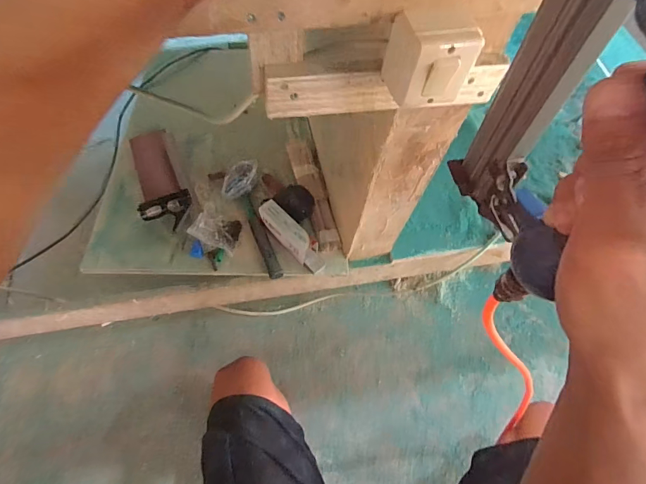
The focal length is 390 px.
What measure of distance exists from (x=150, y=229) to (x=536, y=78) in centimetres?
71.8

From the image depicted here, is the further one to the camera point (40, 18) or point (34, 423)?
point (34, 423)

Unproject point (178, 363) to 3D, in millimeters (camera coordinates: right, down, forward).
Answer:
(-307, 258, 812)

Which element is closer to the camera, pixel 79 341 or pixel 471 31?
pixel 471 31

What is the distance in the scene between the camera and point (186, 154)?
80.1 cm

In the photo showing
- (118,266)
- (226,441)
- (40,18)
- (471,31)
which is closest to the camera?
(40,18)

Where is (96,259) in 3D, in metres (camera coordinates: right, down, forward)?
(-0.424, 0.033, 0.703)

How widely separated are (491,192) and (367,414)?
2.127ft

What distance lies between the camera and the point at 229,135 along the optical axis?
33.15 inches

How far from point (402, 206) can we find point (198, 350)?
53.6 cm

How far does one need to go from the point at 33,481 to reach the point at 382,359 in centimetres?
71.4

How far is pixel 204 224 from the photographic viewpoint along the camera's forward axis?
0.708 m

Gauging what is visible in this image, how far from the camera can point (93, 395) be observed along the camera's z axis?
30.78 inches

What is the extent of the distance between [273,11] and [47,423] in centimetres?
87.6

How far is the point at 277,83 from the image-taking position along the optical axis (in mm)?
318

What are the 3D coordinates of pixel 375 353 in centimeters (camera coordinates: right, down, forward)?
(11.4, 24.5, 85.7)

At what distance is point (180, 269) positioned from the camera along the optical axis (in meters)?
0.699

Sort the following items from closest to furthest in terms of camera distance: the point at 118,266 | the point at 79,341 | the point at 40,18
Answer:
the point at 40,18 → the point at 118,266 → the point at 79,341

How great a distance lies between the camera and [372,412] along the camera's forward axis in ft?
2.649

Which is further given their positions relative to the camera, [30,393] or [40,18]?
[30,393]

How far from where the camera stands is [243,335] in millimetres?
851

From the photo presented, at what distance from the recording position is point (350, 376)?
838mm

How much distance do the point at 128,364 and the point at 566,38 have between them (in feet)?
2.930
